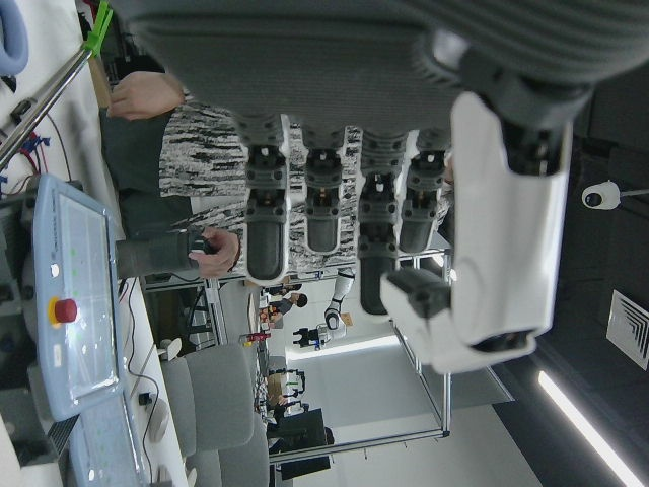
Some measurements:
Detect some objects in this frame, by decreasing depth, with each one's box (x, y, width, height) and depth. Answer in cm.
- gray office chair: [161, 344, 93, 113]; 205.4 cm
- metal rod: [0, 48, 92, 122]; 79.3 cm
- blue ring: [0, 0, 28, 75]; 52.3 cm

